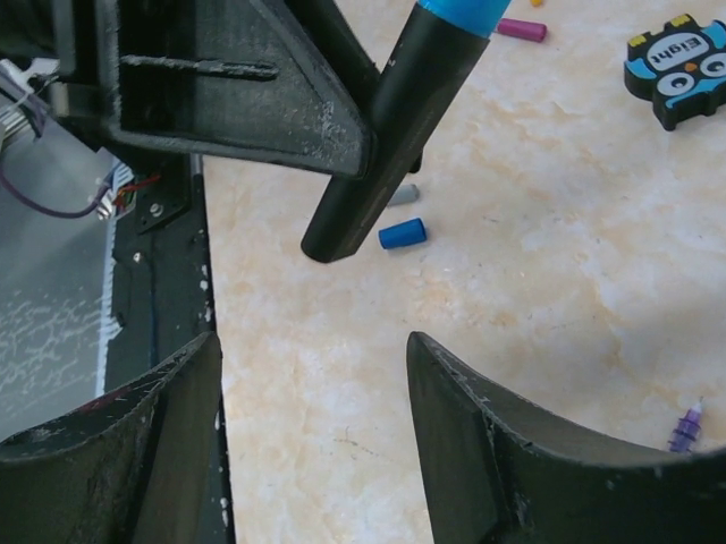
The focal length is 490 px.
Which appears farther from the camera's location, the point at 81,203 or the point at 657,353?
the point at 81,203

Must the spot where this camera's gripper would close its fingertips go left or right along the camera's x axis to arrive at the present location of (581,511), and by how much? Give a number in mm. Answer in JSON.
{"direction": "right", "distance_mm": 39}

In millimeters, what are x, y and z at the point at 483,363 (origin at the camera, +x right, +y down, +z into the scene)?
(71, 54, 295)

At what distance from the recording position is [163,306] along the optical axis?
17.06 inches

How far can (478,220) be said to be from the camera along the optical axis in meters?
0.340

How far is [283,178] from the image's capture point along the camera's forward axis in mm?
447

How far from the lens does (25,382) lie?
466mm

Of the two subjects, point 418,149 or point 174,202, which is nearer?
point 418,149

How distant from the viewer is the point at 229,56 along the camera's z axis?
0.135 metres

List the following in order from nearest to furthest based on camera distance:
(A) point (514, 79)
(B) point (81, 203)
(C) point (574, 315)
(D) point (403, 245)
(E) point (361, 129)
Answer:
(E) point (361, 129) < (C) point (574, 315) < (D) point (403, 245) < (A) point (514, 79) < (B) point (81, 203)

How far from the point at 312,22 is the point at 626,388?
9.06 inches

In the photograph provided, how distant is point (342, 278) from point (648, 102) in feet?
0.763

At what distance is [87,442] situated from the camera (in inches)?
2.62

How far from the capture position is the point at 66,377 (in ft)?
1.451

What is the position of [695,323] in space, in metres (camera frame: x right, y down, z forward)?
(0.168, 0.026, 0.258)

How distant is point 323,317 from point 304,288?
3.3 centimetres

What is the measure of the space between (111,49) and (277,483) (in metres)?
0.269

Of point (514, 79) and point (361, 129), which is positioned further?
point (514, 79)

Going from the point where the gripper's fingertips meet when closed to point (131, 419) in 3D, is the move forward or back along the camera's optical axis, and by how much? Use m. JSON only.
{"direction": "back", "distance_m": 0.069}

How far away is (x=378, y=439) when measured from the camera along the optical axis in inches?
11.80

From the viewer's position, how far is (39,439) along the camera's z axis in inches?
2.65

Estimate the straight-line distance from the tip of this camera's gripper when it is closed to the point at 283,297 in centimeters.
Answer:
24.0

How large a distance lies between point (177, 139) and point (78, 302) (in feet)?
1.410

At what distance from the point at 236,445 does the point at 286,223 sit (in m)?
0.184

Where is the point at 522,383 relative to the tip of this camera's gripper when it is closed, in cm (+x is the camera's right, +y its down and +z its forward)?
(10.3, 4.1, 13.2)

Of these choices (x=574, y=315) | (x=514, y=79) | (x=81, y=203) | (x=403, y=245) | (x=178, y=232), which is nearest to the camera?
(x=574, y=315)

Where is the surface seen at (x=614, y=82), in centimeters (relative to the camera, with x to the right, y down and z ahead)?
(17.0, -12.9, 34.4)
